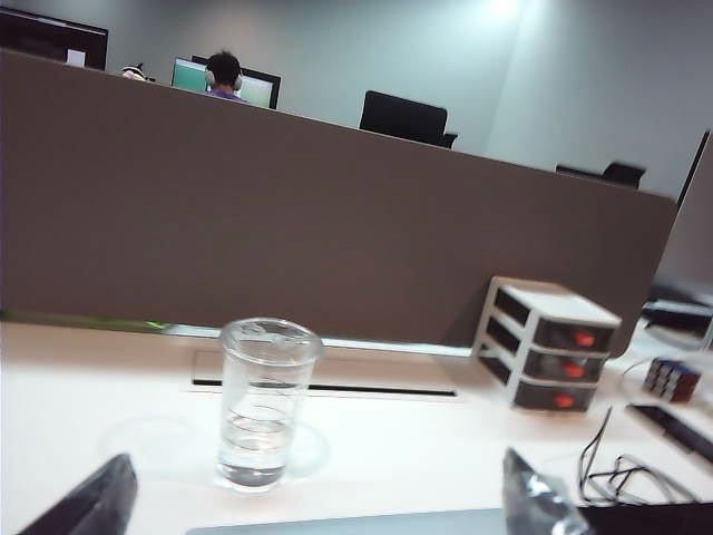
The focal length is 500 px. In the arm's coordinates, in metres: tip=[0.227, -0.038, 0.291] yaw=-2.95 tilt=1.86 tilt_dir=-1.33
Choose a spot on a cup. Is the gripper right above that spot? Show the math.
Cup: at (266, 404)
Going straight down, the gripper lands: below the picture
Offset right in the picture ≈ -0.049 m
Offset up in the picture ≈ 0.323 m
Picture right, in the arm's axes = (cos(yaw), sin(yaw)) = (cos(-2.95), sin(-2.95)) = (-0.982, -0.190)
Picture up, in the arm's axes = (-sin(yaw), cos(yaw)) = (0.190, -0.982)
Move = offset right * picture right + offset up * picture up = -0.049 * (-0.982, -0.190) + 0.323 * (0.190, -0.982) = (0.109, -0.308) m
New position = tip + move = (0.227, -0.038) + (0.109, -0.308) = (0.336, -0.346) m
Distance to move = sqrt(0.109^2 + (-0.308)^2) = 0.327 m
Lined up (within 0.02 m)? 0.327 >= 0.02, so no
